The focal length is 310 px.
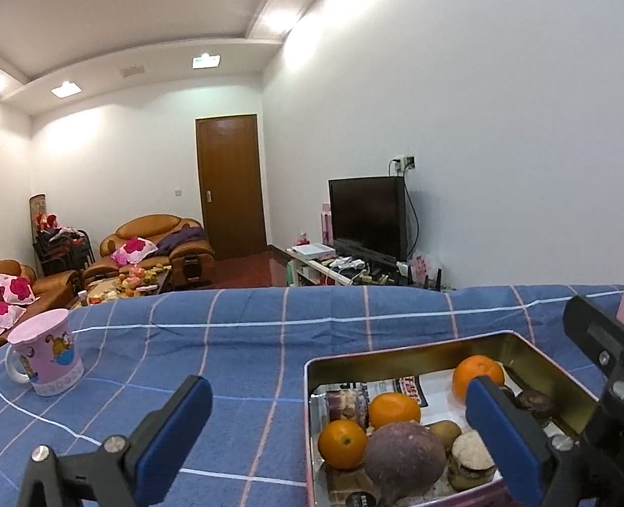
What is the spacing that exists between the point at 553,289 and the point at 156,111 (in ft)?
15.380

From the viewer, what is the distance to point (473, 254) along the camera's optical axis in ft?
4.164

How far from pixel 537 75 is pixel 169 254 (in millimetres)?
3491

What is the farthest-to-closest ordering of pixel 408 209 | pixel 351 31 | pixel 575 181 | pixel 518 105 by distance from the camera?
pixel 351 31 → pixel 408 209 → pixel 518 105 → pixel 575 181

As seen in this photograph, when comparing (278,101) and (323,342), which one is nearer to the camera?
(323,342)

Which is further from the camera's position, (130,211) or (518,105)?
(130,211)

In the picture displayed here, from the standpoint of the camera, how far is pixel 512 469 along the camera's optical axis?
0.180 feet

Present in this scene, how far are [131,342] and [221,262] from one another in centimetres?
407.1

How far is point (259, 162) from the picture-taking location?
4368 mm

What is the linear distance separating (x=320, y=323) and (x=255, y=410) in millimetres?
112

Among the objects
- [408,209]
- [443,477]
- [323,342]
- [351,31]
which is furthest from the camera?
[351,31]

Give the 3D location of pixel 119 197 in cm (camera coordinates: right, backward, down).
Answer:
(-265.2, -360.5, -83.8)

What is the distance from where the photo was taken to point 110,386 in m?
0.273

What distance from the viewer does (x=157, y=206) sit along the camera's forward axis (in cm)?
385.4

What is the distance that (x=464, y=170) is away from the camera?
1.257 m

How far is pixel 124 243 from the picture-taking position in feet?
10.797

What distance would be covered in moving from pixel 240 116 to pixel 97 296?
3363 mm

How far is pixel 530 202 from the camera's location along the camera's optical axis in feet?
3.150

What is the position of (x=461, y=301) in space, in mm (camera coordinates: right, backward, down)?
(160, -301, 49)

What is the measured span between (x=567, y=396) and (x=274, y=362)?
0.275 meters

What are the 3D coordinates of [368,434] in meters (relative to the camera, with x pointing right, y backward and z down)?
(0.040, -0.193, 0.131)

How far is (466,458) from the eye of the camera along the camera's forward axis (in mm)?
134
